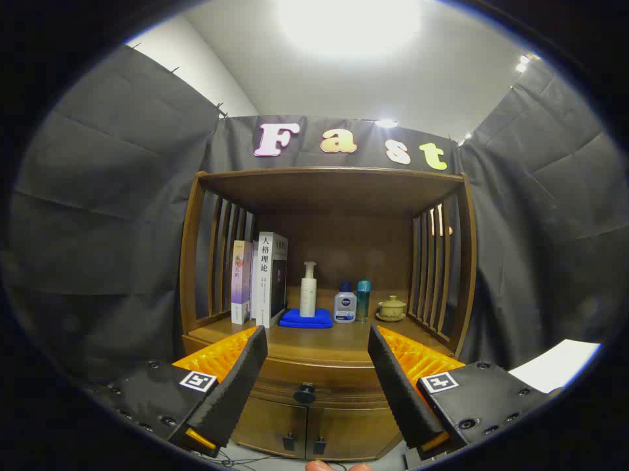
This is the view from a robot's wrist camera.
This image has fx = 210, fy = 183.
Q1. Could you check if the countertop seen at (x=325, y=344) is closer to the camera than 300 millimeters?
A1. Nope.

Q2. Could you check if the brown wooden cabinet seen at (x=329, y=196) is closer to the camera than 400 millimeters?
A2. Nope.

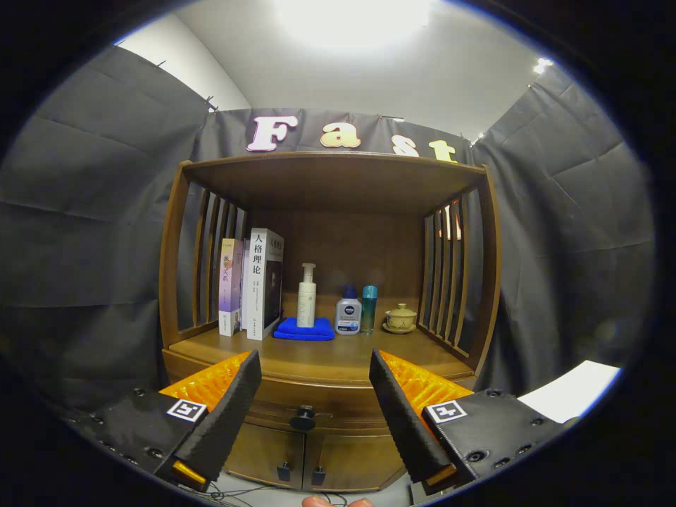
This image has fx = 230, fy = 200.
Q3. Could you check if the lidded cup seen at (x=401, y=318) is closer to the camera than 900 millimeters?
A3. Yep.

Q4. Could you check if the point at (x=276, y=138) is closer to the camera than 1000 millimeters?
A4. Nope.

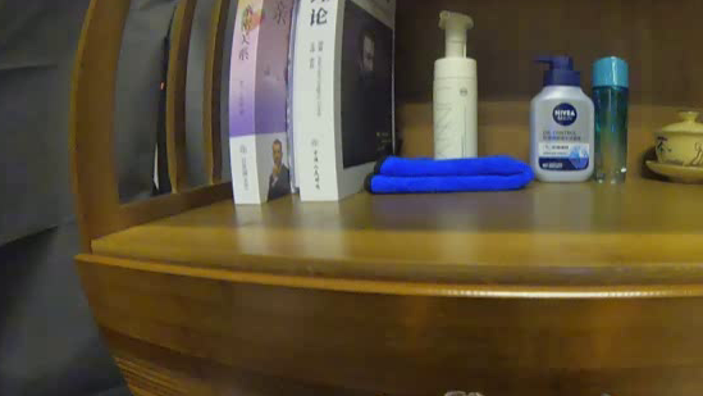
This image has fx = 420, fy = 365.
Q5. Could you check if the folded blue cloth seen at (x=450, y=168) is closer to the camera than 200 millimeters?
A5. Nope.

Q6. Could you check if the small lidded cup seen at (x=689, y=146) is closer to the camera than 100 millimeters?
A6. Nope.

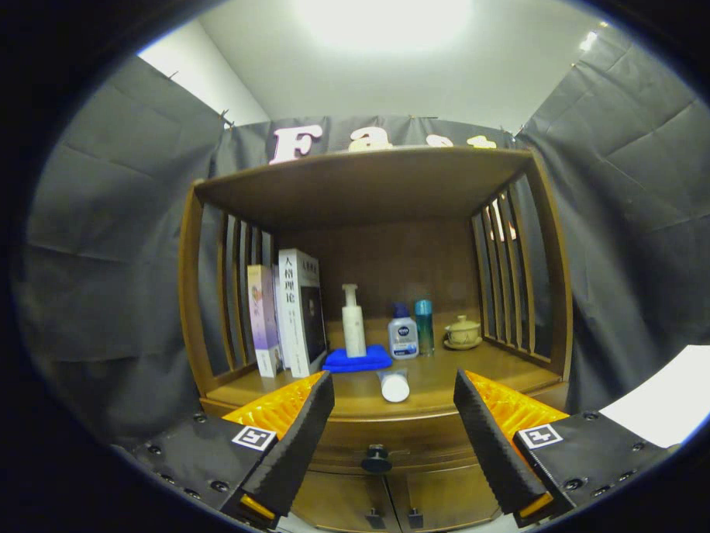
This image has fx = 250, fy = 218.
Q7. Could you check if the white tube seen at (x=394, y=385) is closer to the camera than 370 millimeters?
A7. Yep.

Q8. Could you check if the dark round knob seen at (x=375, y=458) is closer to the camera than 400 millimeters?
A8. Yep.

